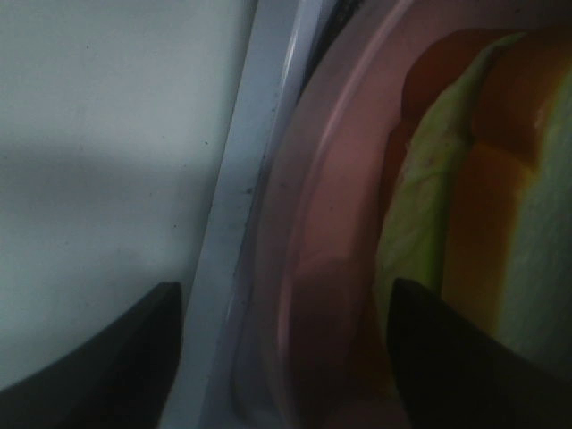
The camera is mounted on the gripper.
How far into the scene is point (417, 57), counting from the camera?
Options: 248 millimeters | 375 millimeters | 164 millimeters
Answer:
164 millimeters
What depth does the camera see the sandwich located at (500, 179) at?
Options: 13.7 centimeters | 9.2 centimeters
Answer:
13.7 centimeters
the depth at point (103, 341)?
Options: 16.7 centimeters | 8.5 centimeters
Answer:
8.5 centimeters
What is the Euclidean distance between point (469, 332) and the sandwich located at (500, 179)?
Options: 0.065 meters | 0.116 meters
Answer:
0.065 meters
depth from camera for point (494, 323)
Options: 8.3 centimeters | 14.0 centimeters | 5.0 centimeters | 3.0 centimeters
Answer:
14.0 centimeters
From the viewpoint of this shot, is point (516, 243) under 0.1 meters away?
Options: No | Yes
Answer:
No
